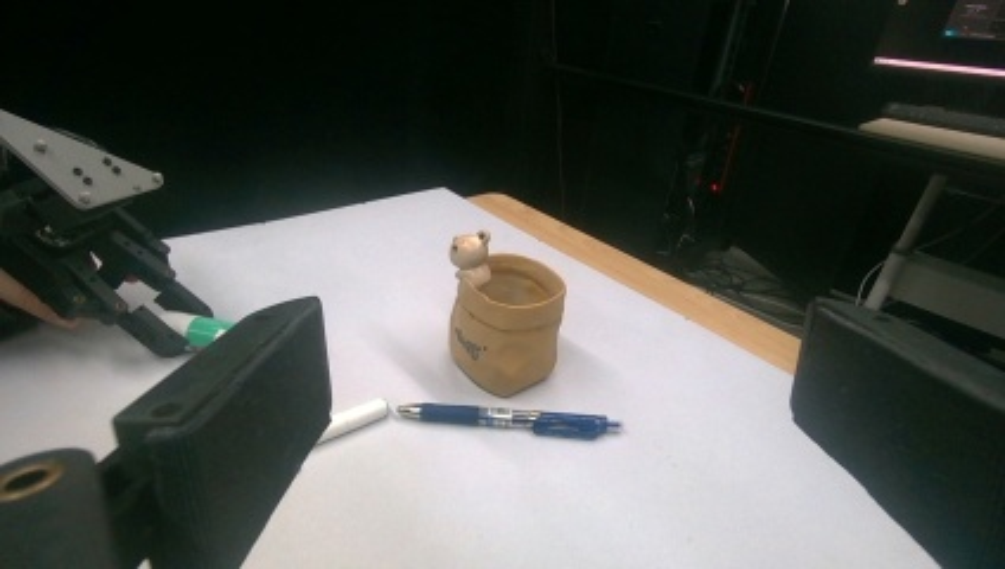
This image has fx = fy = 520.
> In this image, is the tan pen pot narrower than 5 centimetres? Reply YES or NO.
NO
